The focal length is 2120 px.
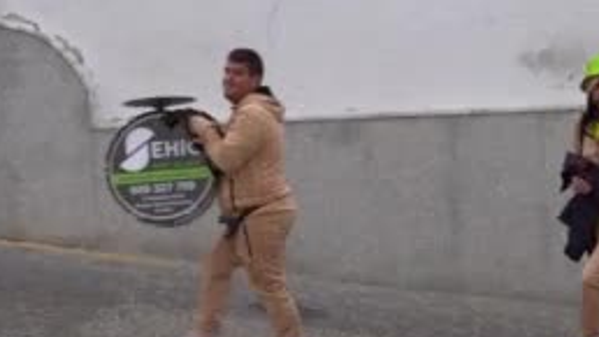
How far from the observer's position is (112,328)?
11.0 m

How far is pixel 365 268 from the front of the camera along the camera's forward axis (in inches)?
511

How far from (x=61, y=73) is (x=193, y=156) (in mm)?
1086

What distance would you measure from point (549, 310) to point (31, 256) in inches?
124

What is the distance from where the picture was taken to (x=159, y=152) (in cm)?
1229

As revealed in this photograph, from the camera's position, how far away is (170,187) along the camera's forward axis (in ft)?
41.1

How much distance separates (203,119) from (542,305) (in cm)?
361

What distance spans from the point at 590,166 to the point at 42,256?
3.69m

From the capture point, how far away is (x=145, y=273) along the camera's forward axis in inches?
490

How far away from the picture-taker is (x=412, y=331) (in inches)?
465

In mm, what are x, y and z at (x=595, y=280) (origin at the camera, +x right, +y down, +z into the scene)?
(1447, 545, 10346)

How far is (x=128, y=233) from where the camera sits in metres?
12.8

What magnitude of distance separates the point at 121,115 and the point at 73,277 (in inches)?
48.2

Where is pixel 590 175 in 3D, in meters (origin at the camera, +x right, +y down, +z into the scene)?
(1.44, 0.03, 10.46)

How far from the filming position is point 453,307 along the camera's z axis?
497 inches

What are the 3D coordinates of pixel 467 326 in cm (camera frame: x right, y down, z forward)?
(96, 90, 1212)

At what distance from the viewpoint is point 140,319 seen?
36.9 feet
